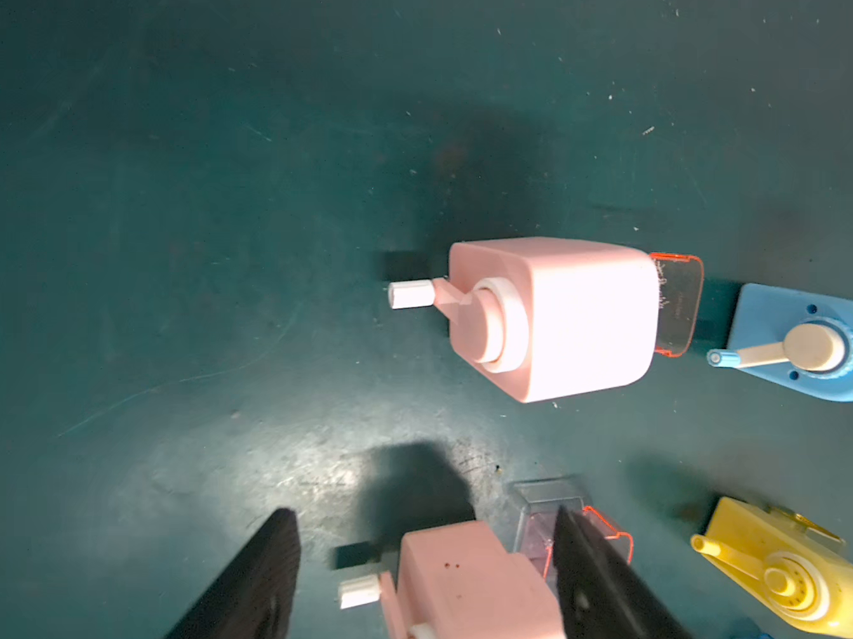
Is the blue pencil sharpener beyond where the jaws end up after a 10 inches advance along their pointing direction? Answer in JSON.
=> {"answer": false}
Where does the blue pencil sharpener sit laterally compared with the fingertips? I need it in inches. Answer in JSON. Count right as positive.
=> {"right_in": 9.0}
